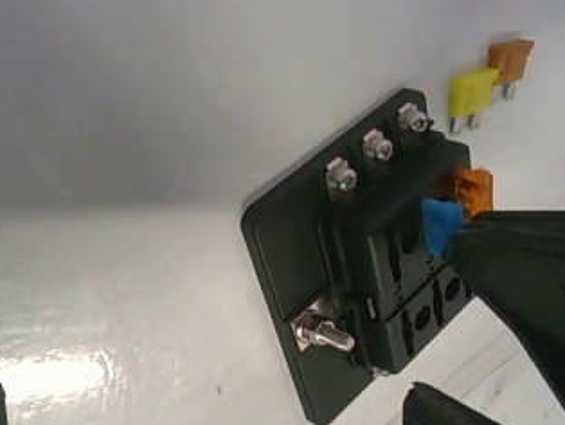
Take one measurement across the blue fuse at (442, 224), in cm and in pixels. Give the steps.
Actual size ≈ 1.5 cm
Edge pixels: (442, 202), (442, 256)
Size in pixels = 256 - 202 = 54 px
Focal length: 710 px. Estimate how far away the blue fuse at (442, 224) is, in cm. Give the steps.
Distance from the camera = focal length × actual size / size in pixels = 710 × 1.5 / 54 = 19.7 cm
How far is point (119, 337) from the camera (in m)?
0.170
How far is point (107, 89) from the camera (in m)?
0.144
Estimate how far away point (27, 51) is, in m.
0.132
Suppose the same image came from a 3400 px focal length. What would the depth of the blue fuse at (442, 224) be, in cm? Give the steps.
Distance from the camera = focal length × actual size / size in pixels = 3400 × 1.5 / 54 = 94.4 cm
